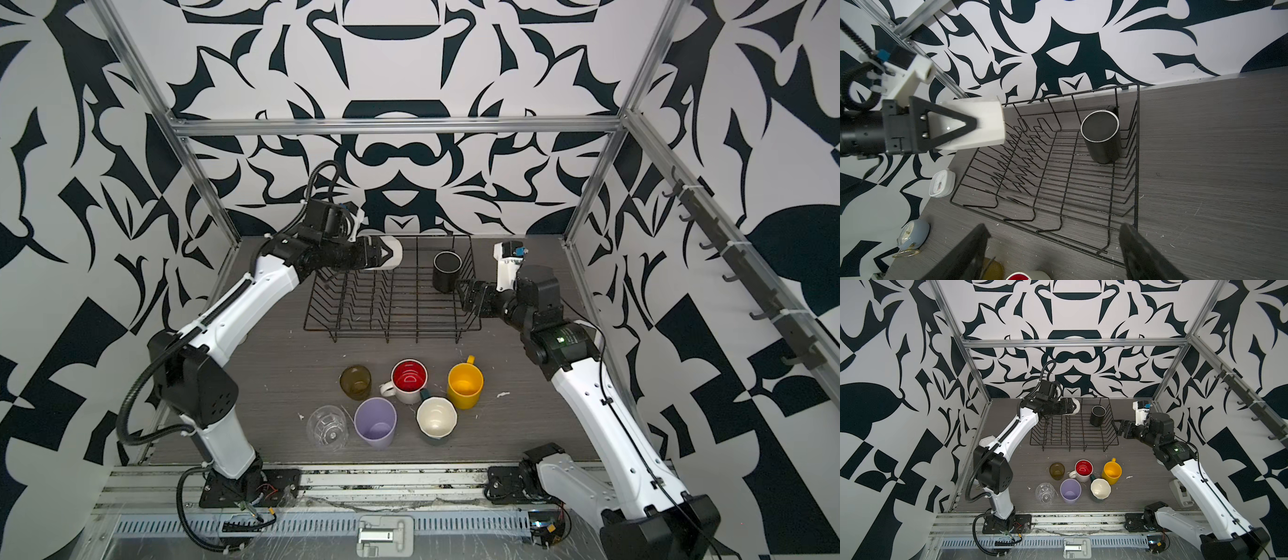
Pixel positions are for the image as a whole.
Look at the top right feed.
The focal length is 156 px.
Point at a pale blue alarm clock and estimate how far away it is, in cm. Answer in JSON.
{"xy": [912, 234], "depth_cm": 51.7}
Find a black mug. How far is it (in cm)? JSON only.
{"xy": [1101, 136], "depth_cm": 32.0}
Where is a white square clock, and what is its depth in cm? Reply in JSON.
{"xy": [942, 182], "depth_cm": 61.5}
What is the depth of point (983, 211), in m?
0.503
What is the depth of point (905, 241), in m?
0.507
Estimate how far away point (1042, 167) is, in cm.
49.1
